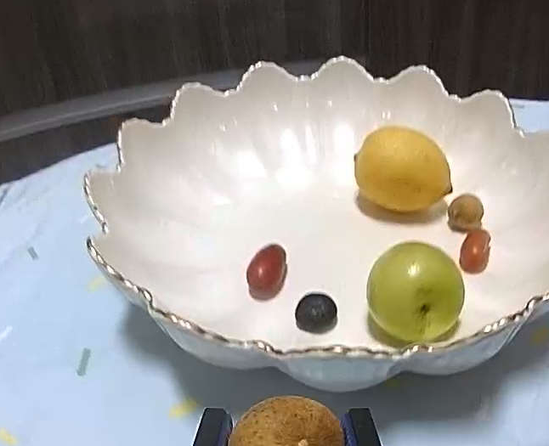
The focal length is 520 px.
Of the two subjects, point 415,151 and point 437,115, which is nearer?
point 415,151

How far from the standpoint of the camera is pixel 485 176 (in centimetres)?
33.3

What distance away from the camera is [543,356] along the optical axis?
242 mm

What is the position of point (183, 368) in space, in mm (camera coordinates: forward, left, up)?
(251, 46, -72)

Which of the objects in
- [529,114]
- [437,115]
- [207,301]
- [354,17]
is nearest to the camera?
[207,301]

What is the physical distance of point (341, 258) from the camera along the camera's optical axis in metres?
0.31

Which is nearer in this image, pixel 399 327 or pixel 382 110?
pixel 399 327

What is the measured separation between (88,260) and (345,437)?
0.26m

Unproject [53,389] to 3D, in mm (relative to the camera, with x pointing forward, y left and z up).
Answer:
(242, 115, -83)

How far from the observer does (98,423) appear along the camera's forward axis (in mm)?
226

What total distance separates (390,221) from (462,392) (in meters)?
0.13

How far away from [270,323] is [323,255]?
6.3 cm

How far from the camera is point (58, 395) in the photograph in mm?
239

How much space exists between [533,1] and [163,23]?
1.848 feet

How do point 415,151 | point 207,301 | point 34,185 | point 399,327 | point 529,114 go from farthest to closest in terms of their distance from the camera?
point 529,114 > point 34,185 > point 415,151 > point 207,301 > point 399,327

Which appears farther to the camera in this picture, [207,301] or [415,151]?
[415,151]

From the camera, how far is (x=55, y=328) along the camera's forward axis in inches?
10.85

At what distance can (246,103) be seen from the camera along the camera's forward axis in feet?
1.25

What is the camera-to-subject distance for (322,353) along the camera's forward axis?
6.77 inches

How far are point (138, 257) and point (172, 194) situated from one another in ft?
0.24

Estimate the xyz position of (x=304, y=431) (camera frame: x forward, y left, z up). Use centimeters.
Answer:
(10.0, -0.6, -4.2)

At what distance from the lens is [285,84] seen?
389 mm

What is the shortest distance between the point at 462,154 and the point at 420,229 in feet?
0.24
